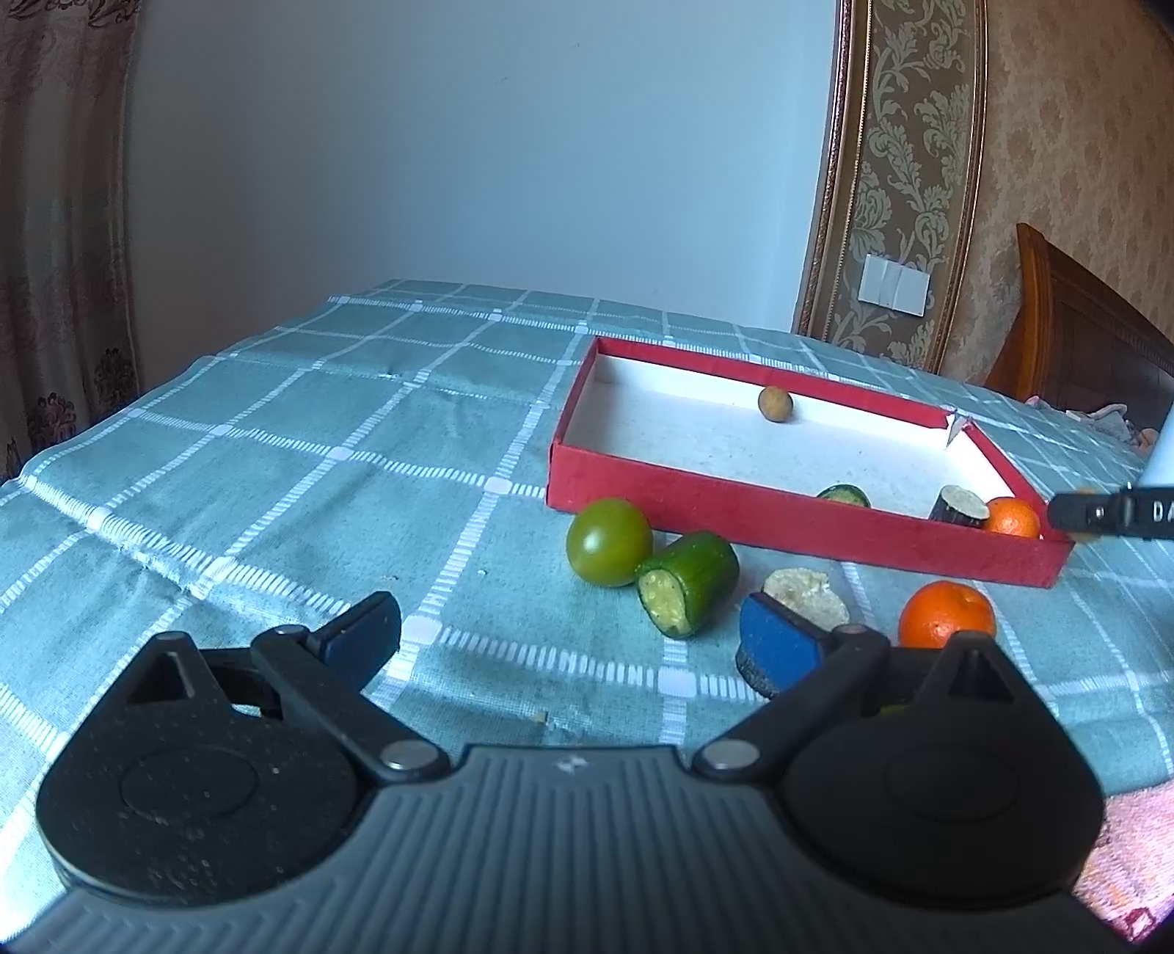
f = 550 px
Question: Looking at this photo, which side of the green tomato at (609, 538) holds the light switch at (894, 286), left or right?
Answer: right

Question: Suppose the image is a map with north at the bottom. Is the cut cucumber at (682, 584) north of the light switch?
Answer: yes

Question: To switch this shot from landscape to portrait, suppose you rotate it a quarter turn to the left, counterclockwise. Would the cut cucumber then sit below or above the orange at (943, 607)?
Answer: below

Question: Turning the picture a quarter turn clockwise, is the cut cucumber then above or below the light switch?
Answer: above

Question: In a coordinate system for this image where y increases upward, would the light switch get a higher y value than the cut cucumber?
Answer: yes

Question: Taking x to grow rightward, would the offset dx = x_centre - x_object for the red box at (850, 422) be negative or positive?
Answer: negative

